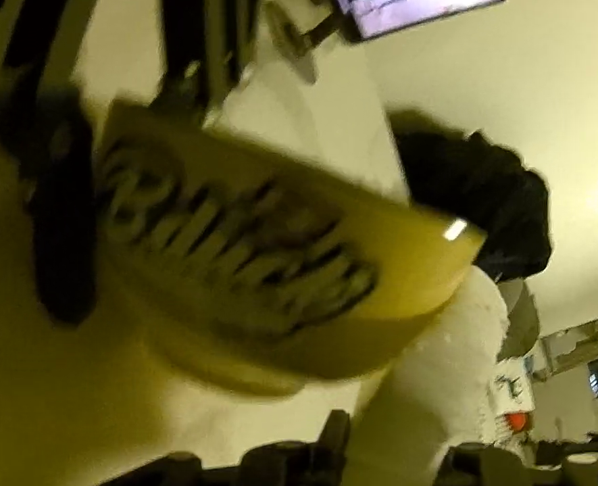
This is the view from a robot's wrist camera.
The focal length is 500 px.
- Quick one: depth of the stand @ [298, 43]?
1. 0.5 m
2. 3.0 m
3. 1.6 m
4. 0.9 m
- 1
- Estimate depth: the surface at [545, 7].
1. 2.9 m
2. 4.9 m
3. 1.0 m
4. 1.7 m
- 3
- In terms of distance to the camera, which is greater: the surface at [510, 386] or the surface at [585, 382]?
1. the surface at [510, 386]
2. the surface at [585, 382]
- 2
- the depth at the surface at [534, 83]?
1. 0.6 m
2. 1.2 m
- 2
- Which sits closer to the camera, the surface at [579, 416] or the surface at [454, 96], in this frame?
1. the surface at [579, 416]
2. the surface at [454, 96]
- 2
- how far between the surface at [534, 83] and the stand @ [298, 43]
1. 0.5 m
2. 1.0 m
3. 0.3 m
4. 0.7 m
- 2
